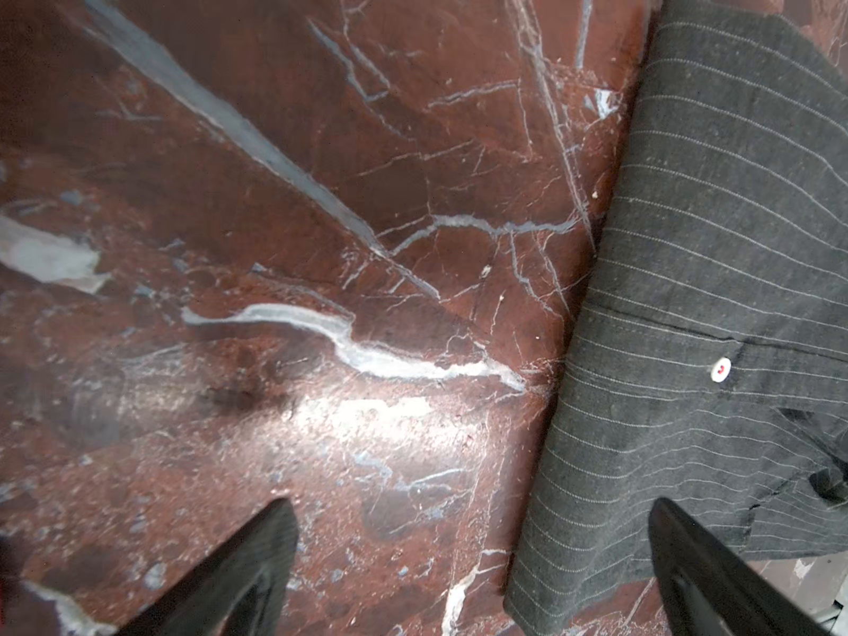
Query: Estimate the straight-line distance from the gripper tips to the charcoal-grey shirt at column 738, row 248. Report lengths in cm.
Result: The charcoal-grey shirt at column 738, row 248 lies roughly 14.4 cm from the fingertips.
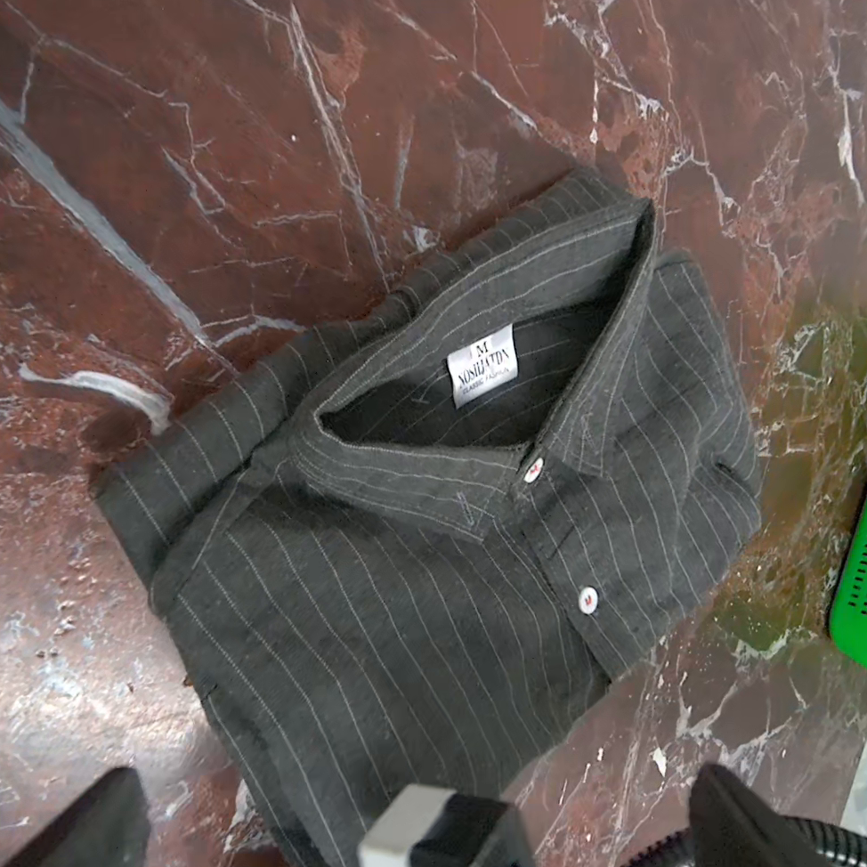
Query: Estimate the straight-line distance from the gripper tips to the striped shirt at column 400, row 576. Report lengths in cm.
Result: The striped shirt at column 400, row 576 lies roughly 14.6 cm from the fingertips.
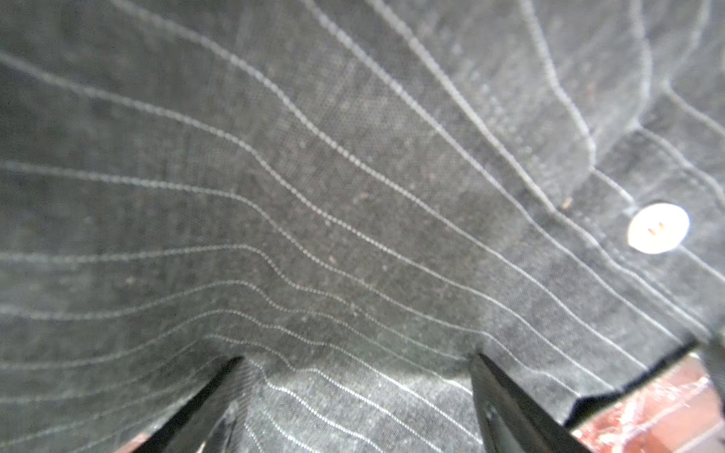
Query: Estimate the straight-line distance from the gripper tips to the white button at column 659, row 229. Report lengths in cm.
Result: The white button at column 659, row 229 lies roughly 10.7 cm from the fingertips.
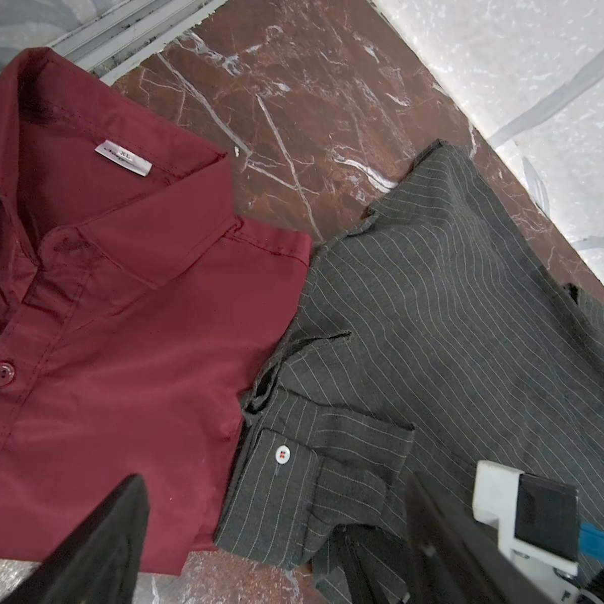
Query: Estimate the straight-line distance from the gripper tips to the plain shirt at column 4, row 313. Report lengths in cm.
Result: The plain shirt at column 4, row 313 lies roughly 17.4 cm from the fingertips.
